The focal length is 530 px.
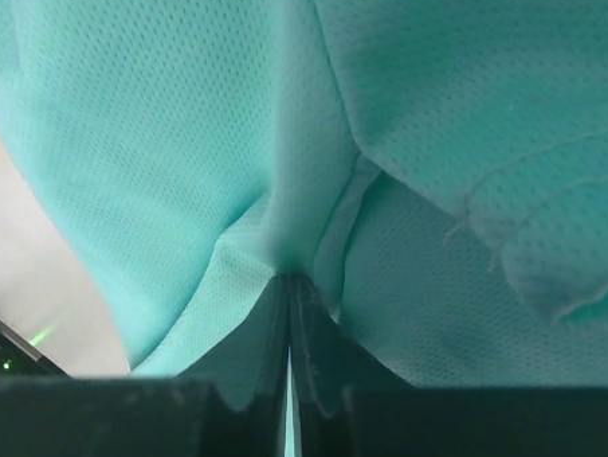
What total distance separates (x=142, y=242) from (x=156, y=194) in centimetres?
2.5

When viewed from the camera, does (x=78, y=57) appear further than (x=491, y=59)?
Yes

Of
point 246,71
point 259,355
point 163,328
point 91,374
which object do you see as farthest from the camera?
point 91,374

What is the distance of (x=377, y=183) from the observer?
126 millimetres

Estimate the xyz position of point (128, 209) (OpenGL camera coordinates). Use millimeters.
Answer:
(-54, 6, -160)

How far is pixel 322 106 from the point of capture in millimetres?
112

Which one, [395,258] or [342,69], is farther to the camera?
[395,258]

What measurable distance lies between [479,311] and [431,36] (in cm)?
6.5

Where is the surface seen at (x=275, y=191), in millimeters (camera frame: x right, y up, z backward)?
(-7, 9, -129)

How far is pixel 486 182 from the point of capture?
0.103 metres

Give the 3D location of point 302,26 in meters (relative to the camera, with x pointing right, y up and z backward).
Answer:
(0.000, 0.041, -0.104)

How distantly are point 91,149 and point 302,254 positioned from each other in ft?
0.219

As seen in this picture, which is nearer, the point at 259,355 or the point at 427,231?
the point at 259,355

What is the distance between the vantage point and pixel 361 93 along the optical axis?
0.107 m

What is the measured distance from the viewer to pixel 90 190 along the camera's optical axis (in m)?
0.159

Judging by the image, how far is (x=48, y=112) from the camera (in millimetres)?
140

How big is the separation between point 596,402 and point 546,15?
0.246ft

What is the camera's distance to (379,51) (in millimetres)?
101

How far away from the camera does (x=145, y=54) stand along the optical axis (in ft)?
0.398

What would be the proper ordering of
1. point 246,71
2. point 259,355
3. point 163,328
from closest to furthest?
point 259,355 → point 246,71 → point 163,328

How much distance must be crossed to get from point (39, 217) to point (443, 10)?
8.82 inches

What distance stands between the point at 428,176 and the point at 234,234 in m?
0.065

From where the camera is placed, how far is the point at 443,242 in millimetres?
124
